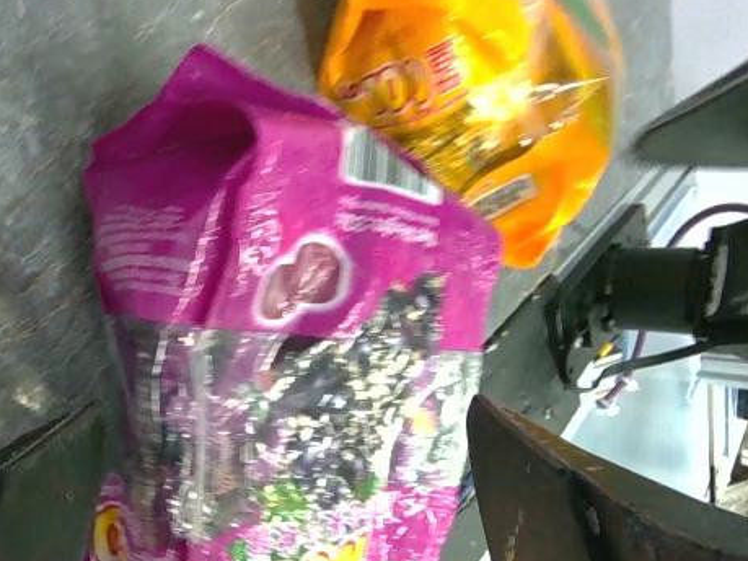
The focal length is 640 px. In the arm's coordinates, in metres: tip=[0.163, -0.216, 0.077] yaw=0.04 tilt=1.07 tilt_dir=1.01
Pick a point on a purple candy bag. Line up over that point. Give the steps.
Purple candy bag: at (295, 287)
Where the gripper would land: (244, 404)
Gap right in the picture ≈ 0.014 m
Gap up in the picture ≈ 0.028 m
Picture right, in the arm's axes = (cos(yaw), sin(yaw)) = (cos(0.04), sin(0.04)) = (0.999, 0.040)
Picture up, in the arm's axes = (-sin(yaw), cos(yaw)) = (-0.040, 0.999)
Move = gap right × picture right + gap up × picture up = 0.014 × (0.999, 0.040) + 0.028 × (-0.040, 0.999) = (0.013, 0.029) m
New position = tip + move = (0.163, -0.216) + (0.013, 0.029) = (0.176, -0.187) m
Distance to move = √(0.013² + 0.029²) = 0.032 m
Lined up already (within 0.02 m)? 0.032 ≥ 0.02, so no
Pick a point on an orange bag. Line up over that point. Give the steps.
Orange bag: at (473, 48)
Where the gripper would land: (244, 404)
Gap right in the picture ≈ 0.099 m
Gap up in the picture ≈ 0.110 m
Picture right, in the arm's axes = (cos(yaw), sin(yaw)) = (cos(0.04), sin(0.04)) = (0.999, 0.040)
Picture up, in the arm's axes = (-sin(yaw), cos(yaw)) = (-0.040, 0.999)
Move = gap right × picture right + gap up × picture up = 0.099 × (0.999, 0.040) + 0.110 × (-0.040, 0.999) = (0.095, 0.114) m
New position = tip + move = (0.163, -0.216) + (0.095, 0.114) = (0.258, -0.102) m
Distance to move = √(0.095² + 0.114²) = 0.148 m
Lined up already (within 0.02 m)? 0.148 ≥ 0.02, so no
